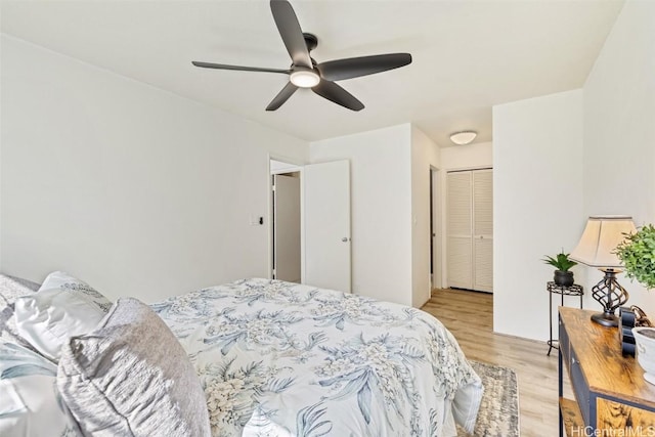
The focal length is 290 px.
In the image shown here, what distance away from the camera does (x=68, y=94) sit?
2.07m

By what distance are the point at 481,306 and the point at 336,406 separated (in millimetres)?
3665

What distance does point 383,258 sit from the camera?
3740mm

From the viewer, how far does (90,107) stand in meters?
2.18

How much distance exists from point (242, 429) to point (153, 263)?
2090 millimetres

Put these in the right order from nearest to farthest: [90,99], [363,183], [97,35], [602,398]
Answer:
[602,398] → [97,35] → [90,99] → [363,183]

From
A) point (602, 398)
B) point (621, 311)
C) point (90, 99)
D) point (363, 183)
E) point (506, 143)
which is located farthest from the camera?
point (363, 183)

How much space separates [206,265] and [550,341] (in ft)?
10.6

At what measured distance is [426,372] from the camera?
4.17 ft

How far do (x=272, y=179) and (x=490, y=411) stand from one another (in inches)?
155

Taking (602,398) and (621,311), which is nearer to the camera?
(602,398)

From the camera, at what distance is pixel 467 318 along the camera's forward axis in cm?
347

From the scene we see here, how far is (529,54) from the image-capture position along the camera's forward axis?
209 centimetres

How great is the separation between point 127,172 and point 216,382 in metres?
2.05

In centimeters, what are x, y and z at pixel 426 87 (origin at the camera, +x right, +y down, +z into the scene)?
(87, -115, 258)

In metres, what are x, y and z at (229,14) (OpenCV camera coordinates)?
(-0.55, -1.15, 1.65)

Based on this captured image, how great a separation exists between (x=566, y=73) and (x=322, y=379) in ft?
9.58

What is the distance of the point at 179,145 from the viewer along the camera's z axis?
273 cm

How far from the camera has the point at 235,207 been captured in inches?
127

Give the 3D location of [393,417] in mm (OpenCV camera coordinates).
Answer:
(227, 684, 1011)

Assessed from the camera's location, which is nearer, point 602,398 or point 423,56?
point 602,398

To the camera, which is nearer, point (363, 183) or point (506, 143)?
point (506, 143)

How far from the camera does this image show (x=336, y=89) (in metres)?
2.02
